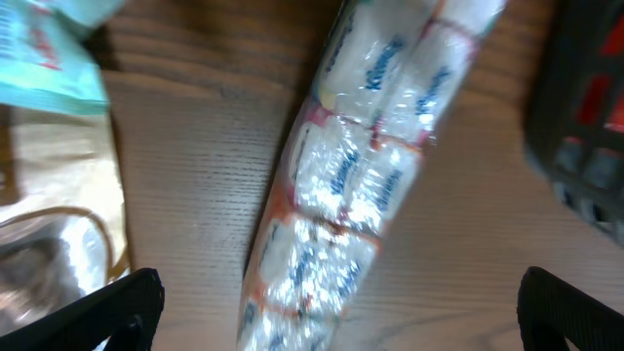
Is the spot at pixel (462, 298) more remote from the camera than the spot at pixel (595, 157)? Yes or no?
Yes

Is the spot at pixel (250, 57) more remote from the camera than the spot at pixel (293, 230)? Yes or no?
Yes

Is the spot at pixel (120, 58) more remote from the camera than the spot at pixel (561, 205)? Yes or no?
No

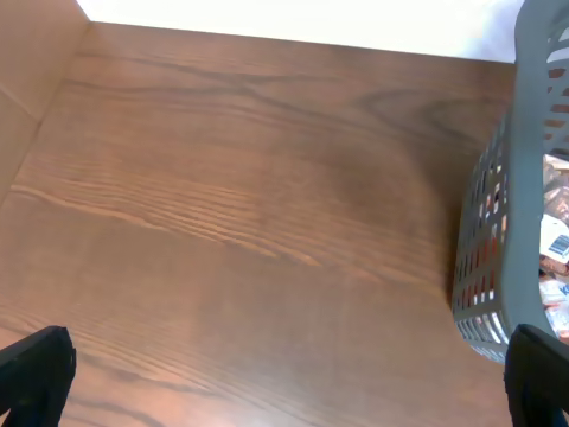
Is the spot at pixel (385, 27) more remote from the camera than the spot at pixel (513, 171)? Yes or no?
Yes

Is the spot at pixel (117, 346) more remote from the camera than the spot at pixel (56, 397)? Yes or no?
Yes

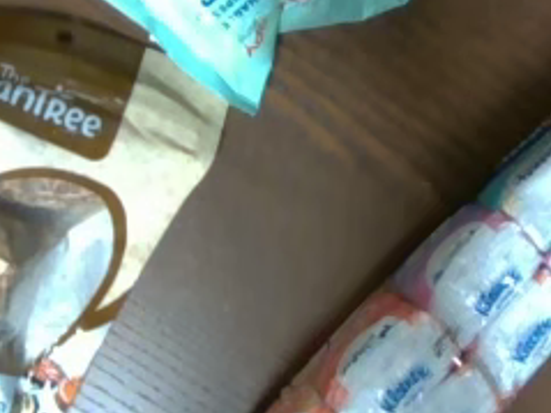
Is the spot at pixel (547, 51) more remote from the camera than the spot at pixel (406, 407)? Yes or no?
Yes

